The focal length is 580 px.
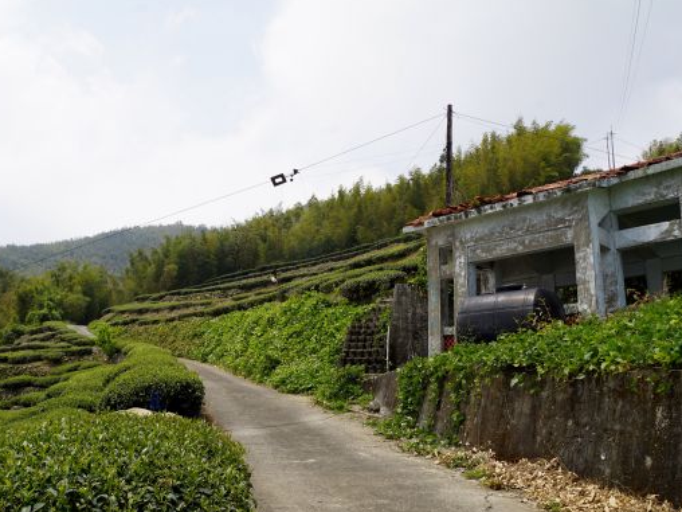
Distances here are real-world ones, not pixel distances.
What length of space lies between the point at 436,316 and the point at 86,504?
9794 millimetres

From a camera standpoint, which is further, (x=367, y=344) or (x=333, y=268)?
(x=333, y=268)

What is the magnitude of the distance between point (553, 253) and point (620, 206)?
3.23 m

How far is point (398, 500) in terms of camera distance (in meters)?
6.32

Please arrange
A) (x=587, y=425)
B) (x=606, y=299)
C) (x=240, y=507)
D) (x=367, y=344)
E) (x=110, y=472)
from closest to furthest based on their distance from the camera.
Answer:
1. (x=110, y=472)
2. (x=240, y=507)
3. (x=587, y=425)
4. (x=606, y=299)
5. (x=367, y=344)

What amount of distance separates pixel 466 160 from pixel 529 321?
3005 centimetres

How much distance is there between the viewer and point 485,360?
818 centimetres

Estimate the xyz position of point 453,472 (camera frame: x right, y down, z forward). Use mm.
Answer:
(1460, 2822, 7590)

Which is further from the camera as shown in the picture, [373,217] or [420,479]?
[373,217]

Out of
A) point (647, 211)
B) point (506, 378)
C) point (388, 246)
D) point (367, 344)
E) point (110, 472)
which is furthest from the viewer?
point (388, 246)

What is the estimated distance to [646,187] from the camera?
10111 mm

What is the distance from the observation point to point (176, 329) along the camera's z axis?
125 ft

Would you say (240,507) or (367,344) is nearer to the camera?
(240,507)

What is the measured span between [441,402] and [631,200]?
483cm

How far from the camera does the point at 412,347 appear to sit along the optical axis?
17.2 m

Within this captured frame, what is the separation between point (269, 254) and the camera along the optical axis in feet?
187

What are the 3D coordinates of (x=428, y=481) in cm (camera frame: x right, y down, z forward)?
(107, 275, 708)

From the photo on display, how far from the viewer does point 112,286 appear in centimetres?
7121

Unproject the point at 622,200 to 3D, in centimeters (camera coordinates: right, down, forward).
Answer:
(495, -97, 1037)

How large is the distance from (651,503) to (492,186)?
29144mm

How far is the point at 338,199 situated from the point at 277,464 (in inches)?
1738

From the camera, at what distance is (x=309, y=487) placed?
7077 millimetres

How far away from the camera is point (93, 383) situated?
18.6 m
